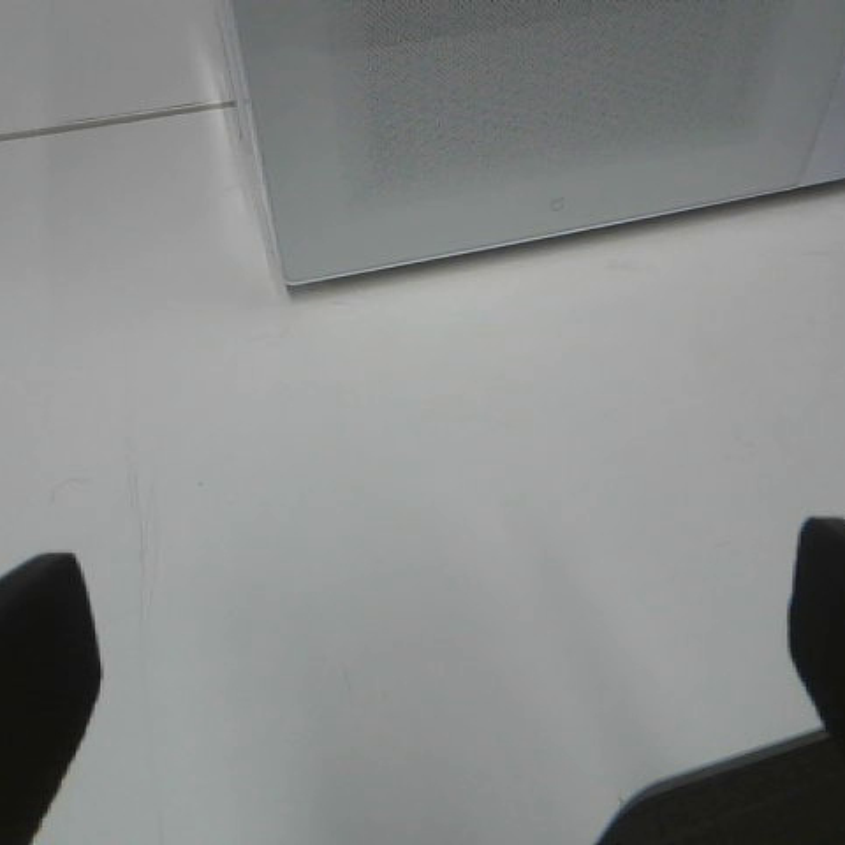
Input: Please say if the microwave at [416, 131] is on the left or right of the tool.
Output: left
Input: Along the approach axis only, how far from the fingertips to the microwave?
Output: 38.1 centimetres
Input: Is it an upward or downward move in the gripper's image to point at the microwave?
Output: up
